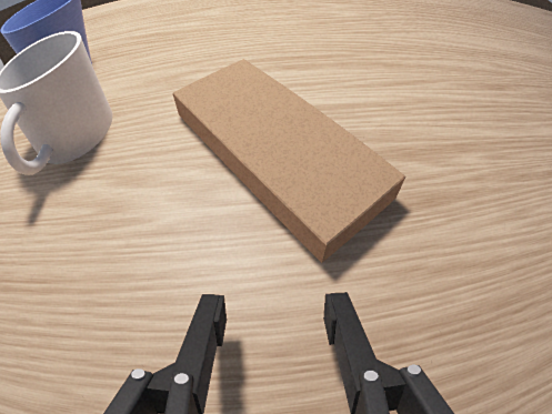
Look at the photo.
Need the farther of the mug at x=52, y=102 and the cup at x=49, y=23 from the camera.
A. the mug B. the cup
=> B. the cup
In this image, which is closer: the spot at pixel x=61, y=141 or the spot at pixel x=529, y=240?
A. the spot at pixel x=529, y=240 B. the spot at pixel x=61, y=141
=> A. the spot at pixel x=529, y=240
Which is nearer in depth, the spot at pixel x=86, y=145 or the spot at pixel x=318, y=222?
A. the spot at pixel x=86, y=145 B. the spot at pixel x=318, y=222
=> B. the spot at pixel x=318, y=222
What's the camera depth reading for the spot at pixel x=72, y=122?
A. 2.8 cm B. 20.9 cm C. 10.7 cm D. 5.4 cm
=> B. 20.9 cm
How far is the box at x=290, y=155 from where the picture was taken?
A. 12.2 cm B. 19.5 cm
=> B. 19.5 cm
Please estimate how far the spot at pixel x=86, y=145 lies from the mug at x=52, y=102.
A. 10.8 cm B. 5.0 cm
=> B. 5.0 cm
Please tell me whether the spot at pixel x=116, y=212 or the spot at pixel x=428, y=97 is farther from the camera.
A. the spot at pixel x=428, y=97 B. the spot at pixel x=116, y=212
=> A. the spot at pixel x=428, y=97
